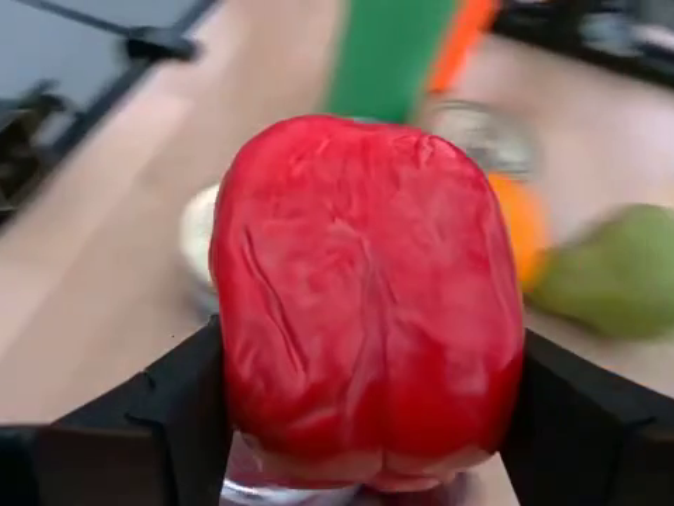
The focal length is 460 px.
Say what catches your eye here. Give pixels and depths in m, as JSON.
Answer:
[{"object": "red bell pepper", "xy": [365, 295], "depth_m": 0.084}, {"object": "green pear", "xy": [625, 274], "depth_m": 0.250}]

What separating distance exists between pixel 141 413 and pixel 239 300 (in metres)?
0.03

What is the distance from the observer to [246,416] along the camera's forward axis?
0.266 ft

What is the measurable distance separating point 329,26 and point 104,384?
1.310 ft

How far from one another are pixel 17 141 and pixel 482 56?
17.36 inches

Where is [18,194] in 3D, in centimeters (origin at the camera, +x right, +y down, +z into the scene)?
(-17.6, -3.2, 24.1)

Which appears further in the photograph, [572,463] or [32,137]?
[32,137]

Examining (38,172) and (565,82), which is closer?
(38,172)

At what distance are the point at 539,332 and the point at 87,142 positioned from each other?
31.2 cm

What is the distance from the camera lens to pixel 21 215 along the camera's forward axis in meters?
0.25

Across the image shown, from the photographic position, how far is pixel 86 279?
0.764ft

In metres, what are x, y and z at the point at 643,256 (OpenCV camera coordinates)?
(0.161, 0.002, 0.247)

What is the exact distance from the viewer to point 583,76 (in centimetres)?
51.8

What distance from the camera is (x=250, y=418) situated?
3.17 inches

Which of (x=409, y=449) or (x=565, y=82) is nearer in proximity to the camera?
(x=409, y=449)

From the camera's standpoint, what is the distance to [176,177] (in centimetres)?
29.0

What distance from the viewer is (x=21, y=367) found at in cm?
19.9

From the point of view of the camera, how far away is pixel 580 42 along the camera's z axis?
0.53 m
